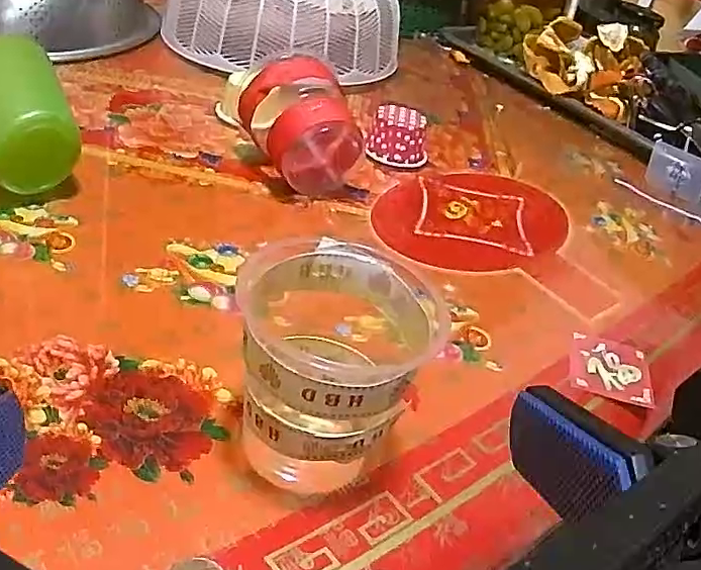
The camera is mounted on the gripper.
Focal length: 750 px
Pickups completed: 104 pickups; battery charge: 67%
[request] Range to the spot at (430, 266)? A rough figure will do. Answer in a sentence.
[reply] The camera sees the spot at (430, 266) at a depth of 0.43m.
[request] The spot at (82, 272) closer than the spot at (273, 37)? Yes or no?
[reply] Yes
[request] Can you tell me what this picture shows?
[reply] A gripper reaches over a table with a bright orange-red floral cover, where a clear plastic cup stands in front of other cups, a white plastic basket and a metal colander.
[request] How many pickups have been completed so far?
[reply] So far, 104 pickups have been completed.
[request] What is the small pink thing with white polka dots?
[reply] It looks like a small paper baking cup turned upside down.
[request] What's the depth of the spot at (30, 172) in this frame? A rough figure will do. Answer in a sentence.
[reply] The depth of the spot at (30, 172) is 0.38m.
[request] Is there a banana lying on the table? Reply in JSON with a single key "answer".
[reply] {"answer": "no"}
[request] which is nearer, the desk at (166, 232) or the spot at (58, 398)
Answer in a sentence.
[reply] Between the desk at (166, 232) and the spot at (58, 398), the one that comes first in depth is the spot at (58, 398).
